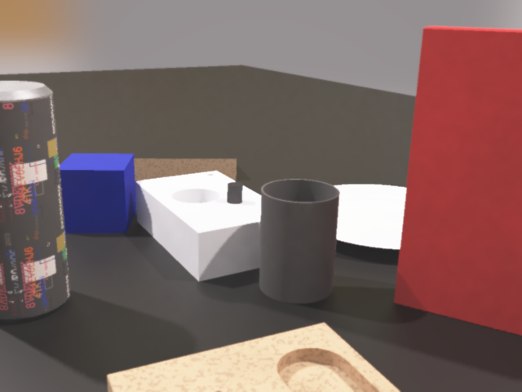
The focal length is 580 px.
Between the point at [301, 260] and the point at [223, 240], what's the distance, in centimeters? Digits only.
6.3
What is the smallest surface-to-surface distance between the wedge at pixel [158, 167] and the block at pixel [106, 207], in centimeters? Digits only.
9.6
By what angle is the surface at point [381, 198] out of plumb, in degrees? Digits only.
70
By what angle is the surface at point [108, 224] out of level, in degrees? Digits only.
90
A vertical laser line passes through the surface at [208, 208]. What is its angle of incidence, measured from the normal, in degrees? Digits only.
0
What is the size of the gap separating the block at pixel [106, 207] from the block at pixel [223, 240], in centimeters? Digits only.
0.4
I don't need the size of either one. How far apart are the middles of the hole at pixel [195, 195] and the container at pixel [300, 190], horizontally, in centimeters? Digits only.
11.0
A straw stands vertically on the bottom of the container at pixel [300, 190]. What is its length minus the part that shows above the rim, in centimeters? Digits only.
6.3
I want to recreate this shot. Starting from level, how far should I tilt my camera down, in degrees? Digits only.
18
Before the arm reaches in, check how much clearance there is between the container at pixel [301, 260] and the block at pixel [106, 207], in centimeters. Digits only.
13.5
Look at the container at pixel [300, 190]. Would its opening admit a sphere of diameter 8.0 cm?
no
